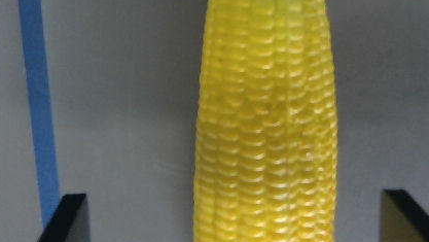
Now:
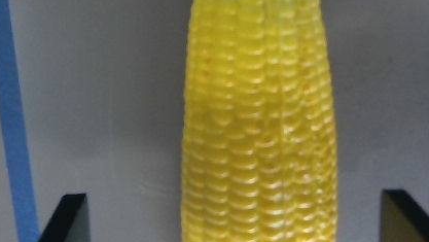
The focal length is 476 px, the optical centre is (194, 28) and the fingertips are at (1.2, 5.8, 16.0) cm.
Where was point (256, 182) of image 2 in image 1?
[264, 158]
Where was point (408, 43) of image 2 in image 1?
[407, 38]
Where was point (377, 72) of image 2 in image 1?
[376, 64]
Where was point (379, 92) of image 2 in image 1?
[378, 82]
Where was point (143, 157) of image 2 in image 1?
[159, 137]
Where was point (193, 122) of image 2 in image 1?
[208, 103]
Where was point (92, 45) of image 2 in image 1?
[114, 33]
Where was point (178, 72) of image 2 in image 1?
[194, 59]
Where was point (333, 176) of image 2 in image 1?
[333, 157]
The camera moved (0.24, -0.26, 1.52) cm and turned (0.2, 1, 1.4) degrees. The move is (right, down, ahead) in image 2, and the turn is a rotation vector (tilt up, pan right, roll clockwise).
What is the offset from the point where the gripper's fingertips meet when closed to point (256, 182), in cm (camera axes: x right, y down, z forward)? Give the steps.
In image 1: (264, 158)
Lens distortion: small
Without the rotation = (264, 158) rotated by (-0.2, -1, -1.4) degrees = (259, 158)
Disparity in y = 158 - 182 = -24 px
Pixels from centre = 158 - 28 = 130 px
Depth = (focal length * move down - pixels from centre * move ahead) / disparity = (476 * (-0.26) - 130 * 1.52) / (-24) = (-123.76 - 197.6) / (-24) = -321.36 / (-24) = 13.4 cm
Right of the camera = (x - centre x) * depth / focal length = (256 - 194) * 13.4 / 476 = 1.7 cm
Down from the camera = (y - centre y) * depth / focal length = (182 - 28) * 13.4 / 476 = 4.3 cm
From the fingertips = (right, down, depth) - fingertips = (1.7, 4.3, 13.4) - (1.2, 5.8, 16.0) = (0.5, -1.5, -2.6) cm
Between the fingers? maybe
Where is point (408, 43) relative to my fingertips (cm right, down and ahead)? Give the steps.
In image 1: (407, 38)
Lens distortion: small, but the parallax is too slight for a reliable depth
Estimated depth: about 16.1 cm
Right of the camera = (x - centre x) * depth / focal length = (408 - 194) * 16.1 / 476 = 7.2 cm
Down from the camera = (y - centre y) * depth / focal length = (43 - 28) * 16.1 / 476 = 0.5 cm
From the fingertips = (right, down, depth) - fingertips = (7.2, 0.5, 16.1) - (1.2, 5.8, 16.0) = (6.0, -5.3, 0.1) cm
Between the fingers? no
